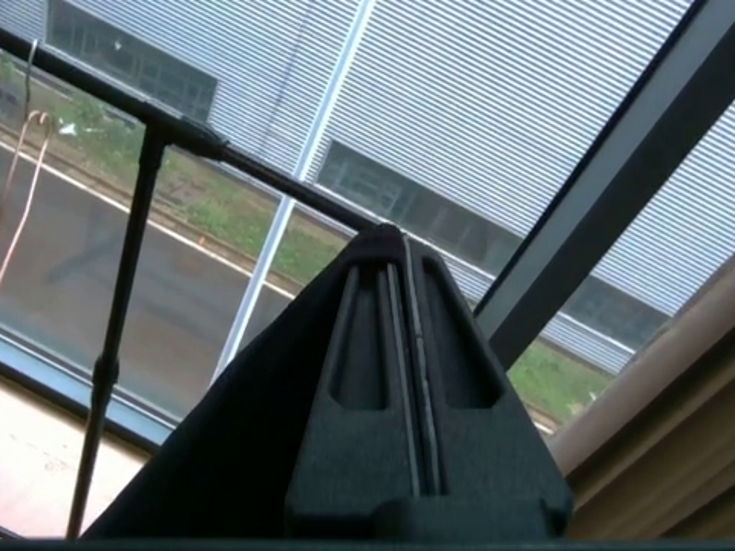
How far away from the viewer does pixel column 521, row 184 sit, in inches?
36.4 inches
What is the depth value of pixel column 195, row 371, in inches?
53.4 inches
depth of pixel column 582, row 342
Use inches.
38.4 inches
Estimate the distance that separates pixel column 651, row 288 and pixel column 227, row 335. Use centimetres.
95.7 centimetres
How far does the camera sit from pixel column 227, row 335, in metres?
1.269 metres
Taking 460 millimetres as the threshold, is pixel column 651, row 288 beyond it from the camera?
yes
